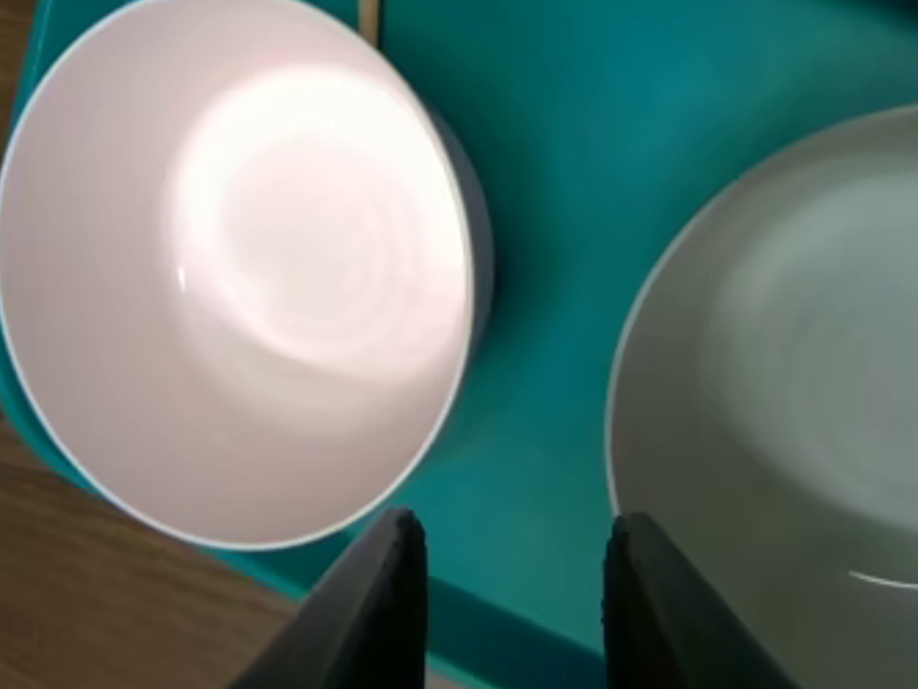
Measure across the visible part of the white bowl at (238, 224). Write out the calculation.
True size ≈ 11.5 cm
Edges: (57, 442), (408, 91)
Apparent size = sqrt((408 - 57)^2 + (442 - 91)^2) = 496 px
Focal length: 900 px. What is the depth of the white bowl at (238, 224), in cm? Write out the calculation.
Depth = focal length * true size / apparent size = 900 * 11.5 / 496 = 20.9 cm
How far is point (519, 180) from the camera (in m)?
0.216
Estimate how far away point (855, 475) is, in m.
0.187
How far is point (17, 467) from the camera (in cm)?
27.5
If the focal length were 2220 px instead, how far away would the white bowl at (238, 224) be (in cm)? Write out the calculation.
Depth = focal length * true size / apparent size = 2220 * 11.5 / 496 = 51.5 cm
